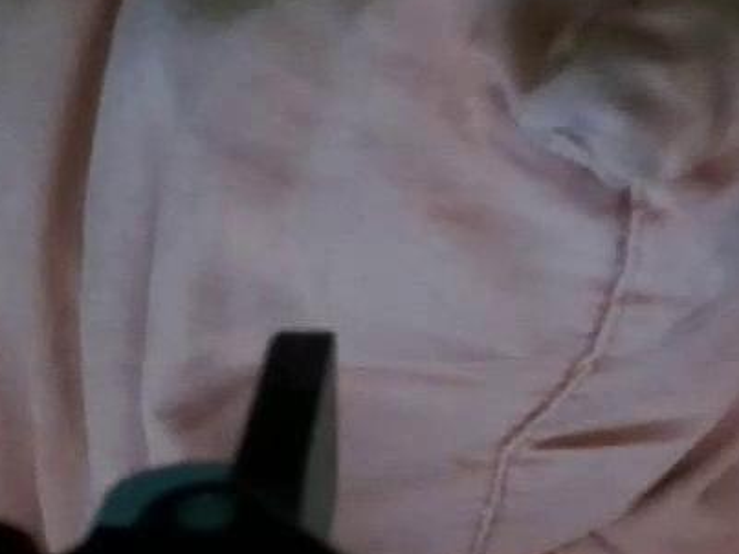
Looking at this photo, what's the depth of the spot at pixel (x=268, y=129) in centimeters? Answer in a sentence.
In this image, the depth of the spot at pixel (x=268, y=129) is roughly 19.6 cm.
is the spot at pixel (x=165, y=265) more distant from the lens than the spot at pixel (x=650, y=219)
Yep.
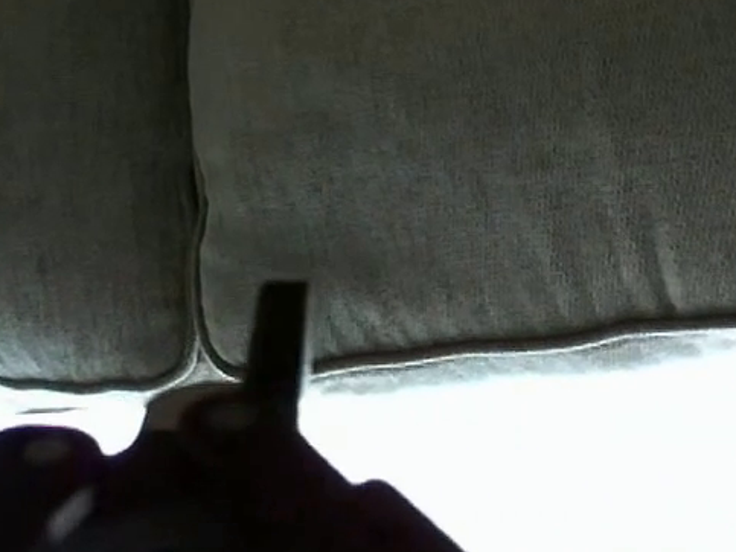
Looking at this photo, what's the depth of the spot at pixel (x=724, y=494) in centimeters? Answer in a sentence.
In this image, the depth of the spot at pixel (x=724, y=494) is roughly 88.2 cm.
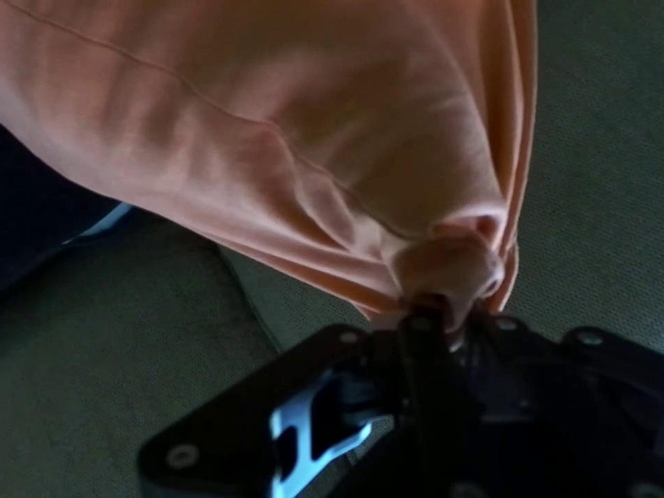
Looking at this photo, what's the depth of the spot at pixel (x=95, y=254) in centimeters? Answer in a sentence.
In this image, the depth of the spot at pixel (x=95, y=254) is roughly 53.3 cm.
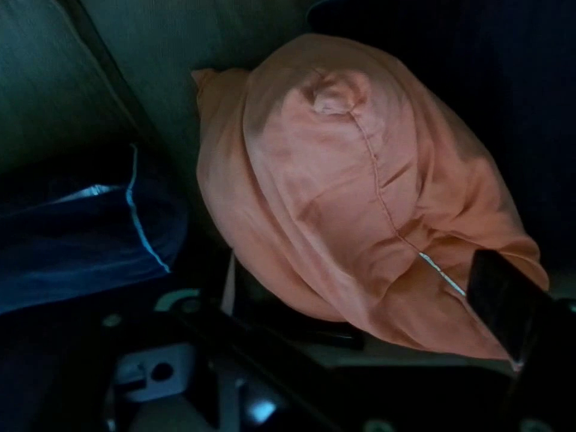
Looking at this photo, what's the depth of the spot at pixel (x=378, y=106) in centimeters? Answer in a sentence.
In this image, the depth of the spot at pixel (x=378, y=106) is roughly 29.4 cm.
